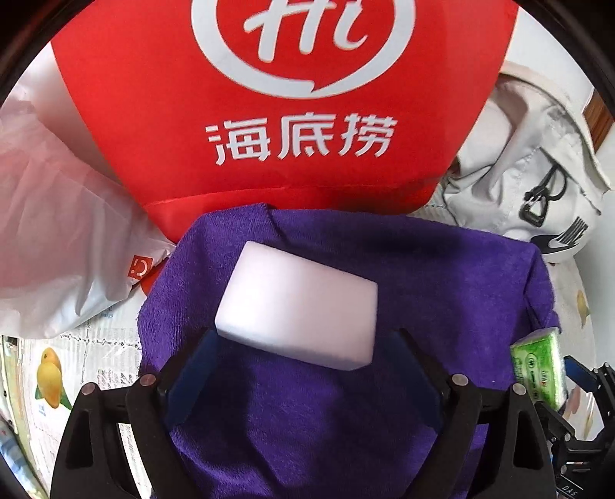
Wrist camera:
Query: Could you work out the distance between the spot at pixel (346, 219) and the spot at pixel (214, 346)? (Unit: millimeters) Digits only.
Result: 110
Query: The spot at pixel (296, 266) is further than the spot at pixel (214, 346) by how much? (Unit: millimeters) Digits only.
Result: 26
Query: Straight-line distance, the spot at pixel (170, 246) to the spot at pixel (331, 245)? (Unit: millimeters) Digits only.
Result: 130
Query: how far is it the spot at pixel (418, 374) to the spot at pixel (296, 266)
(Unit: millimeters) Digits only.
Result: 80
